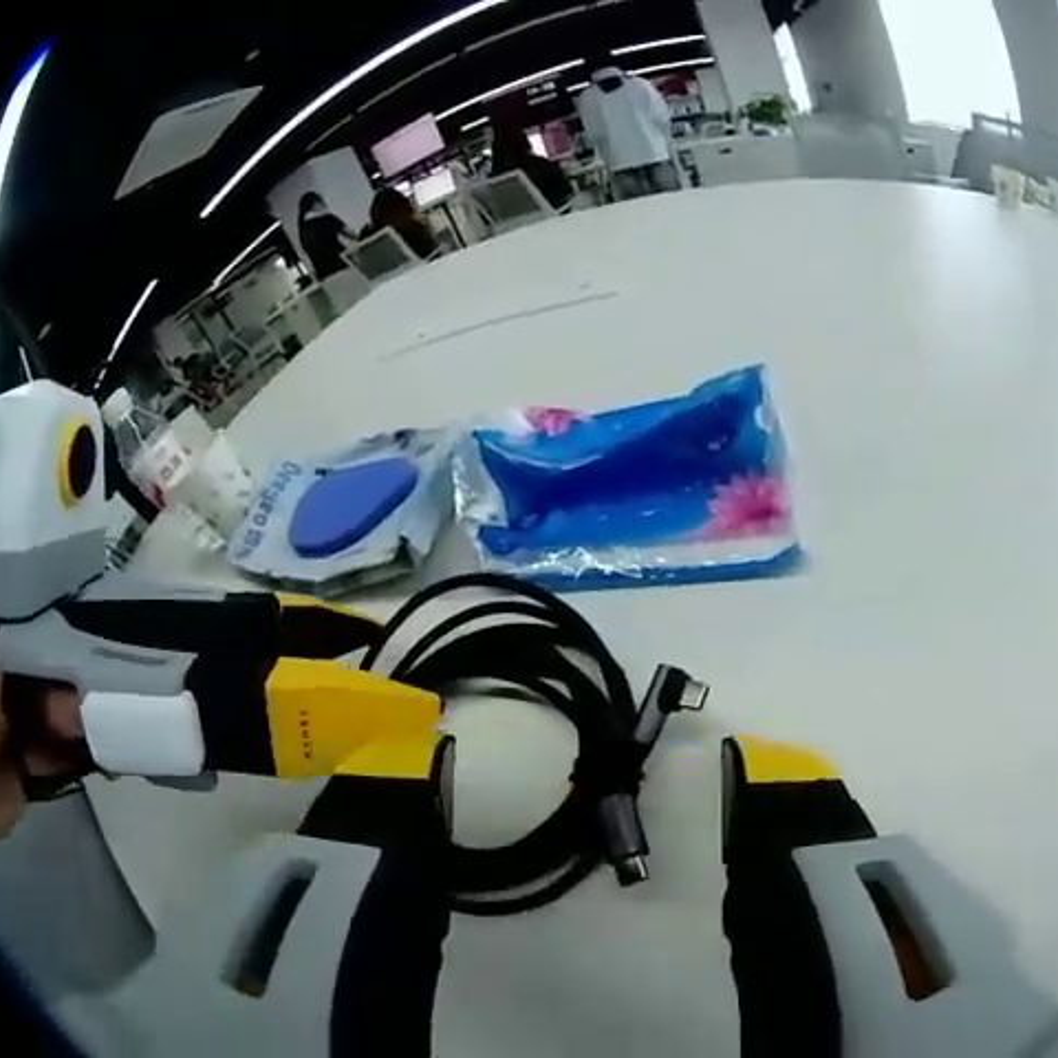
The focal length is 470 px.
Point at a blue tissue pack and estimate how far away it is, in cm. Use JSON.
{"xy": [640, 474], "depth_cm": 18.5}
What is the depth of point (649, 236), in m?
0.490
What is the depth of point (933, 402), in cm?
17.7
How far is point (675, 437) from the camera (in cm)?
17.5
